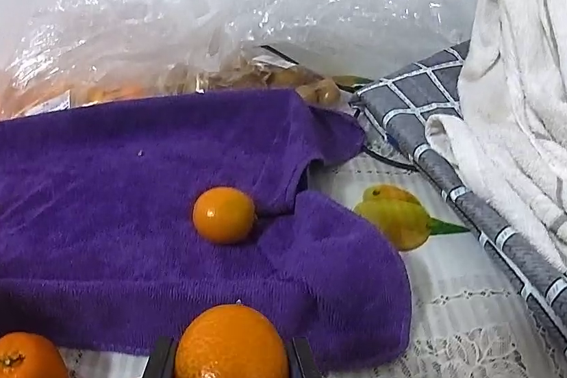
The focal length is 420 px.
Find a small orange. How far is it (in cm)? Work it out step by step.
Location: (232, 358)
Edges: (174, 369), (287, 369)
Span in the image = 287 - 174 = 113 px
Actual span: about 2.9 cm
Depth = focal length * actual span / span in the image = 420 * 2.9 / 113 = 10.8 cm
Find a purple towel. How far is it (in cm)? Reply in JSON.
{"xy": [84, 250], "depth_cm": 25.6}
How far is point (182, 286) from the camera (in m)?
0.181
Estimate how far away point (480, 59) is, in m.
0.284
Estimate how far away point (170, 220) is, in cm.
26.6
